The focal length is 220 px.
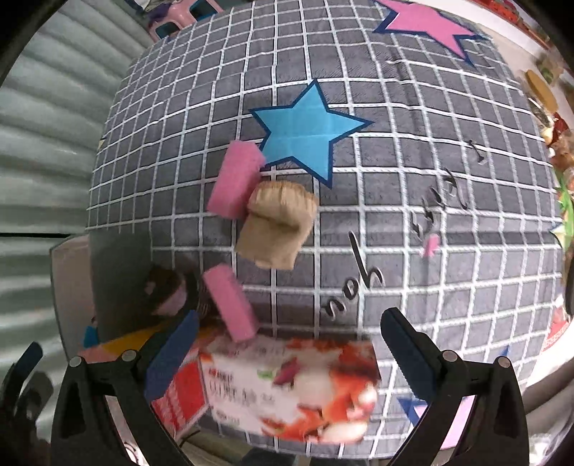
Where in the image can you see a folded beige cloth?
(278, 226)

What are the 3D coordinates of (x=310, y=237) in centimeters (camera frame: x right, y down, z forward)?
(2.0, -0.7, 20.8)

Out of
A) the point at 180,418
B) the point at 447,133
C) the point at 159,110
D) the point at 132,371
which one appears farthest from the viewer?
the point at 159,110

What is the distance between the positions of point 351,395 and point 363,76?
0.32 m

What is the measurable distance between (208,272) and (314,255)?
0.322 feet

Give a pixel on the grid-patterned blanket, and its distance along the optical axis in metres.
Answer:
(430,143), 0.179 metres

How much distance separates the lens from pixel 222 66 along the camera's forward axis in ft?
0.77

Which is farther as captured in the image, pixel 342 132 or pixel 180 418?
pixel 342 132

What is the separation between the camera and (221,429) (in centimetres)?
22.2

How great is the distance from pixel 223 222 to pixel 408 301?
0.675 feet

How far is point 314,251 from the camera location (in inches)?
8.17

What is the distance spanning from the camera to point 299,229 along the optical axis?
6.55 inches

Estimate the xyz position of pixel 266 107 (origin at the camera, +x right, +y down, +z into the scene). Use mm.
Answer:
(-26, -159, 220)

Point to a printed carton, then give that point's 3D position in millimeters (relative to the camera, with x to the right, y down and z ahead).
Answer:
[287,390], at (-1, 113, 145)

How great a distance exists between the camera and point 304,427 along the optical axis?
14.1 cm

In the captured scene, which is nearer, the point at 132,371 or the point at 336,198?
the point at 132,371

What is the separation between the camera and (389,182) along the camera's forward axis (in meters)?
0.19

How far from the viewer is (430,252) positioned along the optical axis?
180 mm

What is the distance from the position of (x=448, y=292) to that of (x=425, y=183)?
11.1cm

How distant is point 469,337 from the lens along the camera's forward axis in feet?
0.55
